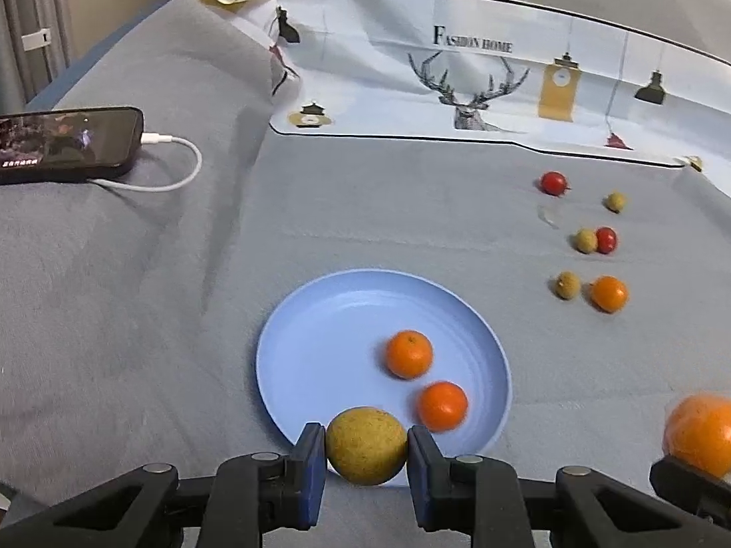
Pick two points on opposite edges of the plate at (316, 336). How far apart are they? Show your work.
Real size: about 19.9 cm
Edge pixels: (256, 350), (509, 368)
Size in the image = sqrt((509 - 256)^2 + (368 - 350)^2) = 254 px
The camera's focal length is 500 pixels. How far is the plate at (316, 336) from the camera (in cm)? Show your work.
Distance = focal length * real size / size in the image = 500 * 19.9 / 254 = 39.2 cm
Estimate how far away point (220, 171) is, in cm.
41.0
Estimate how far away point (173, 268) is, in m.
0.339
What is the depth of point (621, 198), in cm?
58.4
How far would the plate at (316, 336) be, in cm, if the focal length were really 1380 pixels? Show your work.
Distance = focal length * real size / size in the image = 1380 * 19.9 / 254 = 108.1 cm
